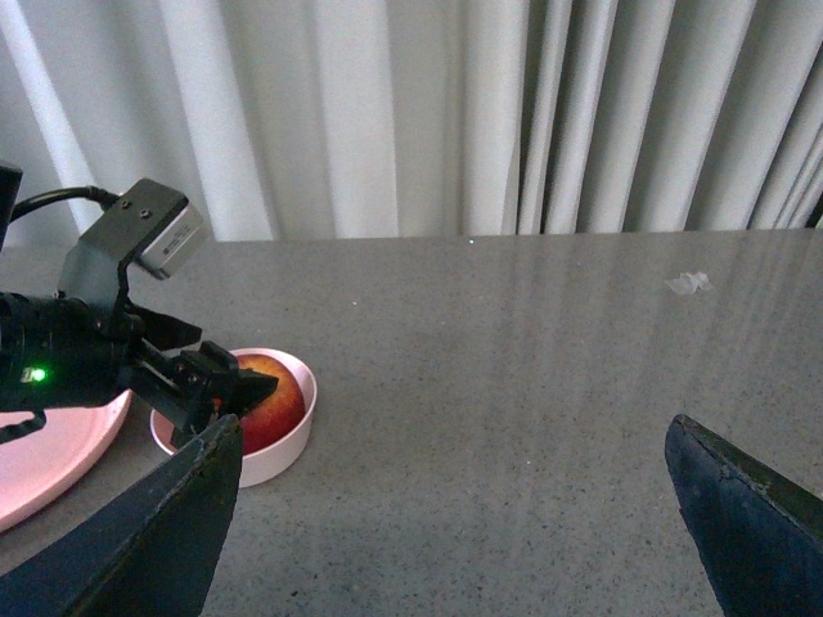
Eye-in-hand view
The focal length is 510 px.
(1) Which way is the plate at [41, 463] from the hand, and how far along each of the hand's axes?
Solution: 11.2 in left, 8.5 in down and 7.7 in forward from the fingertips.
(2) The bowl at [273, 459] — how much sideways and how much up or down to line up?
Solution: Roughly 4.1 in left and 7.7 in down.
(3) Is the apple sitting left or right of the fingertips?
Solution: I'd say left.
(4) If the gripper moves 10 in in the direction it points, is it still short of the bowl, or not?
Solution: nope
